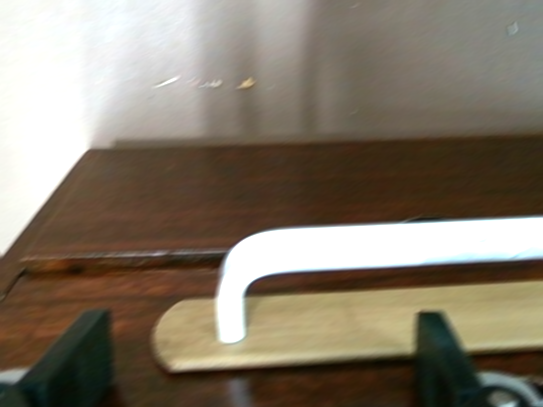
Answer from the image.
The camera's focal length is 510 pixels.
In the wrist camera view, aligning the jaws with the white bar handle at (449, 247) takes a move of 5.5 cm to the right and 3.0 cm up.
